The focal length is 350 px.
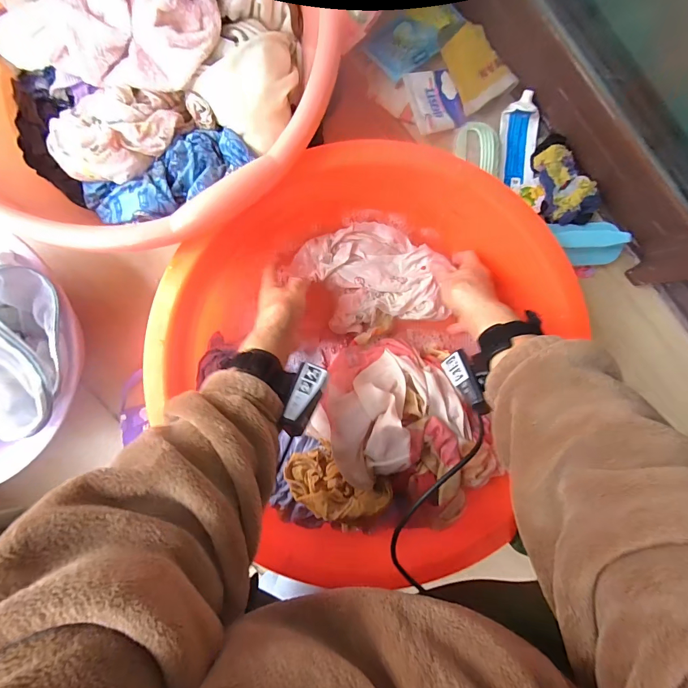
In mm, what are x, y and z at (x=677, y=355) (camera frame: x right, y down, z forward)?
(509, 17, 539)

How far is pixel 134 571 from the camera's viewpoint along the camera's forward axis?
172 mm

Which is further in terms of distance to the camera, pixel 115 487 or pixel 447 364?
pixel 447 364

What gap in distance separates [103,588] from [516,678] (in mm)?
197

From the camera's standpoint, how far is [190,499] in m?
0.230

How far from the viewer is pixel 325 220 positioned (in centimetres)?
50.6

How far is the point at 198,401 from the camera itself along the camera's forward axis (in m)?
0.282

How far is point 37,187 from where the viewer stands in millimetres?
496

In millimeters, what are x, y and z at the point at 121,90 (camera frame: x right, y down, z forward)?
(-251, -286, 399)

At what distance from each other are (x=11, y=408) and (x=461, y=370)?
50.3 centimetres

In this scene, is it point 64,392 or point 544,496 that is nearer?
point 544,496

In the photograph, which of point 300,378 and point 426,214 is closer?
point 300,378

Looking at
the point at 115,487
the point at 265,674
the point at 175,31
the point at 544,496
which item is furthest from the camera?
the point at 175,31

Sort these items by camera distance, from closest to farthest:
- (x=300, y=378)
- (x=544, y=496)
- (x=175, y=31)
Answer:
1. (x=544, y=496)
2. (x=300, y=378)
3. (x=175, y=31)

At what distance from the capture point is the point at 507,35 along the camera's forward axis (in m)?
0.450

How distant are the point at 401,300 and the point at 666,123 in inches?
14.76

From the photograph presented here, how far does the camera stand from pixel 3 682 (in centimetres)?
13.3

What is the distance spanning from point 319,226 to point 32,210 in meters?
0.390

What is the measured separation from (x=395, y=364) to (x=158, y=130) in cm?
39.3

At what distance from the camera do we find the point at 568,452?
240 millimetres

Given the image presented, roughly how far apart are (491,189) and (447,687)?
0.452 metres

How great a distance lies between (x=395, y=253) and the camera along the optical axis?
0.527 m

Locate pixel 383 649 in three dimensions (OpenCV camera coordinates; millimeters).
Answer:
(21, 161, 186)
